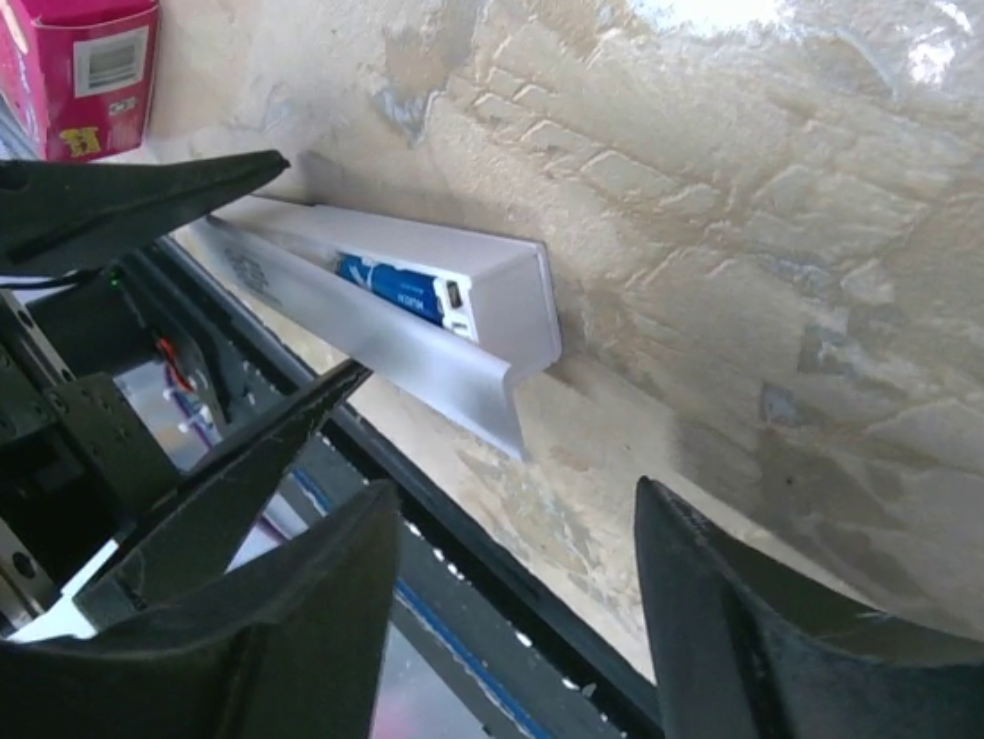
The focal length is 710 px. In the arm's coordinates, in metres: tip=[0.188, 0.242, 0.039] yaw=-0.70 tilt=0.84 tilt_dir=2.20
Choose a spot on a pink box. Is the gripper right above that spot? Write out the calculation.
Pink box: pixel (63, 36)
Going straight down, the gripper lands at: (615, 424)
Error right in the picture ≈ -0.209 m
Error up in the picture ≈ 0.058 m
Picture right, in the arm's axes = (cos(yaw), sin(yaw)) = (cos(-0.70), sin(-0.70)) = (0.765, -0.644)
Picture up, in the arm's axes = (-sin(yaw), cos(yaw)) = (0.644, 0.765)
Move = error right × picture right + error up × picture up = -0.209 × (0.765, -0.644) + 0.058 × (0.644, 0.765) = (-0.123, 0.179) m
Target = tip + move = (0.188, 0.242) + (-0.123, 0.179) = (0.065, 0.421) m
Distance to move = √((-0.123)² + 0.179²) = 0.217 m
Lined up (within 0.02 m)? 0.217 ≥ 0.02, so no
